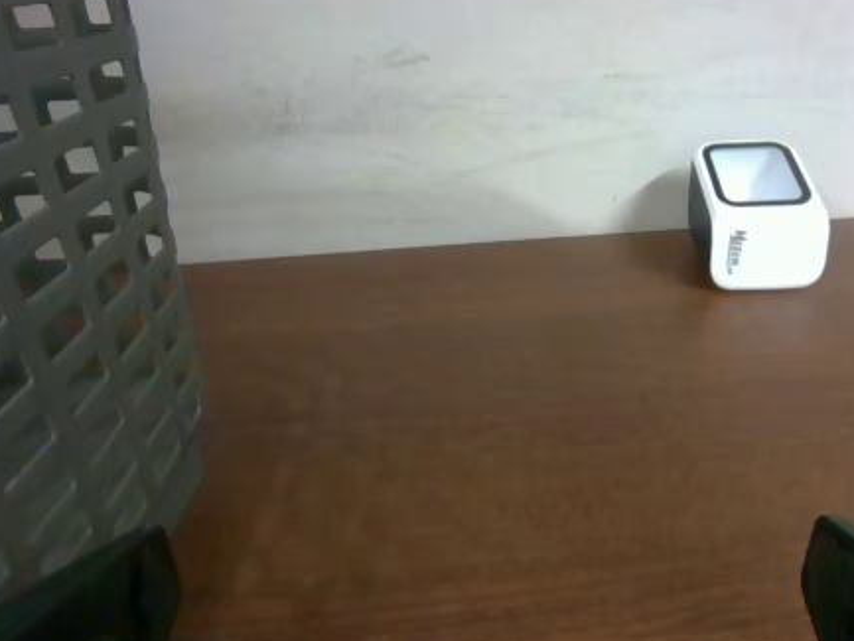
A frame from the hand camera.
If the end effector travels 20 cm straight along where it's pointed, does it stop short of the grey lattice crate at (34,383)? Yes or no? No.
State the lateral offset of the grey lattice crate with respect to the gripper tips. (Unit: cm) 16 cm left.
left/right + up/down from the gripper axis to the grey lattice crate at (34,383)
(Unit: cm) 16 cm left, then 4 cm down.
